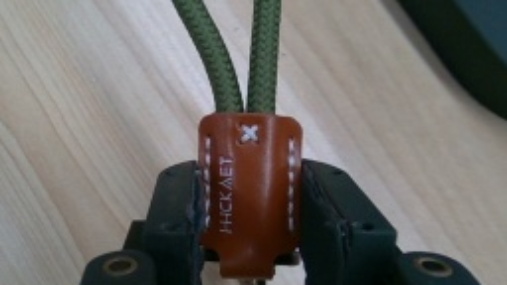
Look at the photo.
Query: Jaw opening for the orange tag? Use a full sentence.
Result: The span of the orange tag from edge to edge is 20 millimeters.
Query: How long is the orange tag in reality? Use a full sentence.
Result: Along its longest axis, the orange tag measures 35 millimeters.
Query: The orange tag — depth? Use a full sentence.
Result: Along the camera's viewing axis, the orange tag is 92 millimeters out.
